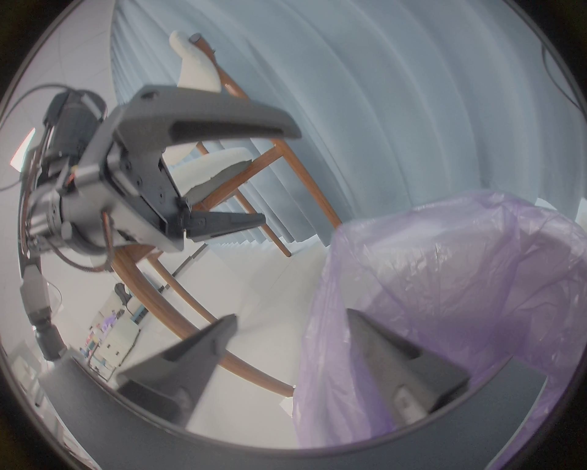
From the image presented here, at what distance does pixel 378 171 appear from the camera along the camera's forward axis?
333mm

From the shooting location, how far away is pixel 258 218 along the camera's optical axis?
0.497 ft

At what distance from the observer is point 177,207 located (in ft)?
0.37

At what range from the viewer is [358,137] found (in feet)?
0.98

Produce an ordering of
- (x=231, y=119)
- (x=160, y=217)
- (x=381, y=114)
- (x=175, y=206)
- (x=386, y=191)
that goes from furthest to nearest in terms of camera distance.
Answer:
1. (x=386, y=191)
2. (x=381, y=114)
3. (x=175, y=206)
4. (x=160, y=217)
5. (x=231, y=119)

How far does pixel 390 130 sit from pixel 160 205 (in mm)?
422

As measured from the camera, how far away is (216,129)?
1.71 inches

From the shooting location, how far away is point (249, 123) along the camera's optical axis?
0.05 m

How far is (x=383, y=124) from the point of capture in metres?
0.28

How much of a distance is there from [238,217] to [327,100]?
31.6 cm

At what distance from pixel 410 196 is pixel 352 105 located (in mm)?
264

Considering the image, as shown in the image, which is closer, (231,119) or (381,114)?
(231,119)

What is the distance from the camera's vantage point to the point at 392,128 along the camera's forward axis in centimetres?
28.0

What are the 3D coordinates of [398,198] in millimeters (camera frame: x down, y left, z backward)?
(-93, -273, -359)

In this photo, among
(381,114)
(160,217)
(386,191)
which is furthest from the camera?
(386,191)

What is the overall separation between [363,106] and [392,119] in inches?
2.86

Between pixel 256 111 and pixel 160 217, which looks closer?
pixel 256 111

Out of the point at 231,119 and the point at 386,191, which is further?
the point at 386,191

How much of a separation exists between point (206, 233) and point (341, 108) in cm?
34.9

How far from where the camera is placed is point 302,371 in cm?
29.8

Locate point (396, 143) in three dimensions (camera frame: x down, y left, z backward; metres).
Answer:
(-0.208, -0.239, -0.296)

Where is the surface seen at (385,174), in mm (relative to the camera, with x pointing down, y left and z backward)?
(-144, -224, -335)

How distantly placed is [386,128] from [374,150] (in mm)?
60
